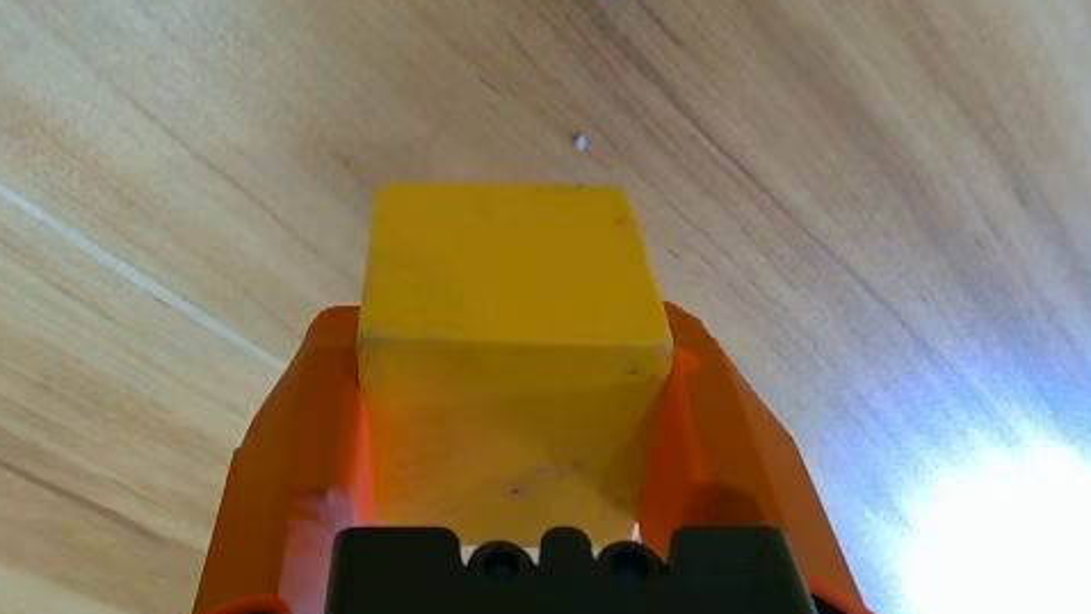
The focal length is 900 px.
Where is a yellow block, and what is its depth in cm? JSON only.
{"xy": [516, 334], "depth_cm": 12.0}
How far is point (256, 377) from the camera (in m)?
0.19
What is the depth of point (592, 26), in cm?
15.9
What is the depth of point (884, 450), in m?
0.24
